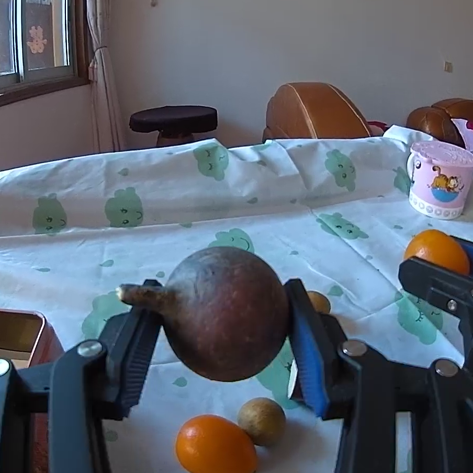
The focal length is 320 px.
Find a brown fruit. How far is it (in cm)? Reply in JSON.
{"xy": [224, 305], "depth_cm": 9.2}
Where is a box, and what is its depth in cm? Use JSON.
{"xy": [26, 333], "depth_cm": 16.5}
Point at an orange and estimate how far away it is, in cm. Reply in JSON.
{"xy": [212, 447], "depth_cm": 11.3}
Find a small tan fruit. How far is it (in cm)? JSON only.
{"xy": [261, 418], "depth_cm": 13.0}
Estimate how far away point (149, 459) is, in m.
0.124
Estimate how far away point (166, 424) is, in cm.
14.5
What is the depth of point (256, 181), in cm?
38.2
